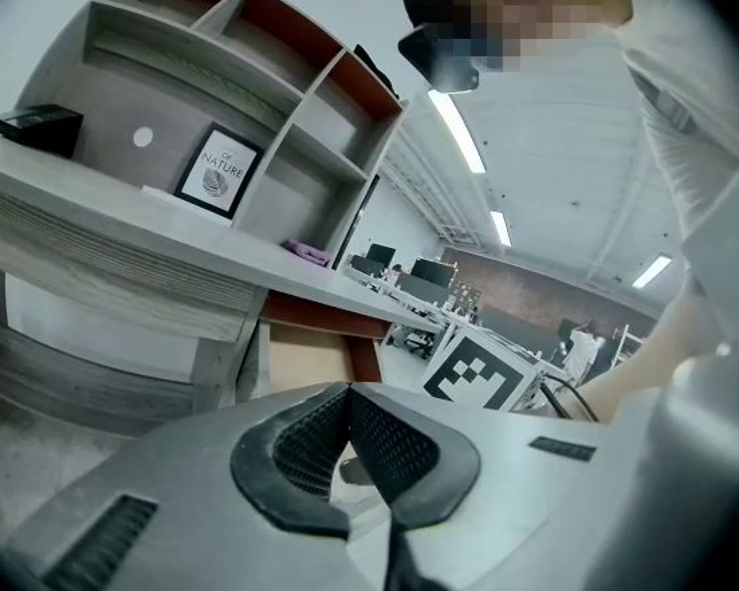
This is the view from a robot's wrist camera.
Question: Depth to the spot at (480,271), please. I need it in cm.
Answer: ~490.0 cm

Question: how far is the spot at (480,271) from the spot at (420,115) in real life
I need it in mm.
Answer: ~4025 mm

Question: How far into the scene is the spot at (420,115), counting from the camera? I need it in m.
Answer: ~1.938 m

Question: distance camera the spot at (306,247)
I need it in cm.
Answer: ~46.9 cm

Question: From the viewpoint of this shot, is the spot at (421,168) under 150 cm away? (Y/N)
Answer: N

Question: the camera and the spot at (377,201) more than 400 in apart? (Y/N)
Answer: N

